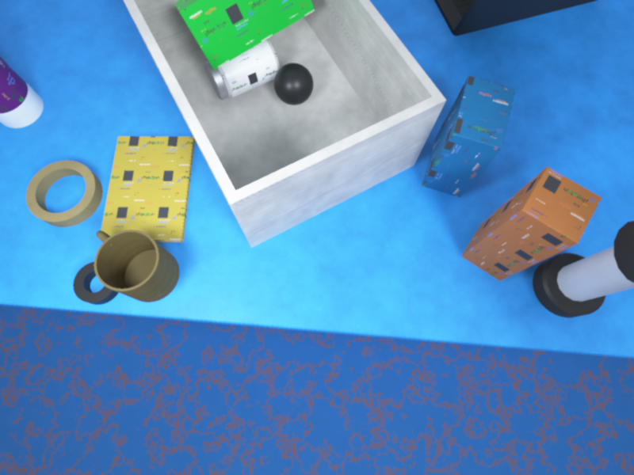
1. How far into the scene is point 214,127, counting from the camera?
68.3 cm.
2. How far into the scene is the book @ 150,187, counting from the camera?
63.6 cm.
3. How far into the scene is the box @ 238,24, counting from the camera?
58.8 cm.
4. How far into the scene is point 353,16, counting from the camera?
59.3 cm.
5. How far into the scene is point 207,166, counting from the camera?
66.2 cm.
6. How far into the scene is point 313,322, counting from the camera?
58.3 cm.
